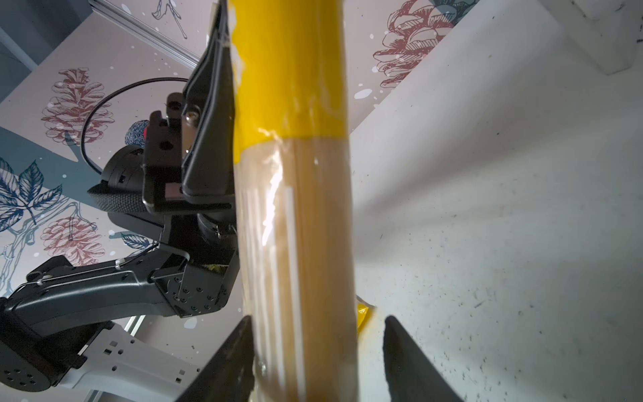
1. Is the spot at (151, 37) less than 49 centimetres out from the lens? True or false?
false
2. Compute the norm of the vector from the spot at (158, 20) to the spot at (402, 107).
83.2 centimetres
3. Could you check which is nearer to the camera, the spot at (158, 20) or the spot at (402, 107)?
the spot at (402, 107)
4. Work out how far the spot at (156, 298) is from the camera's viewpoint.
22.6 centimetres
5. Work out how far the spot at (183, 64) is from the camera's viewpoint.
82.0 centimetres
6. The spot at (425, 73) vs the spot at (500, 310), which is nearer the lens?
the spot at (500, 310)
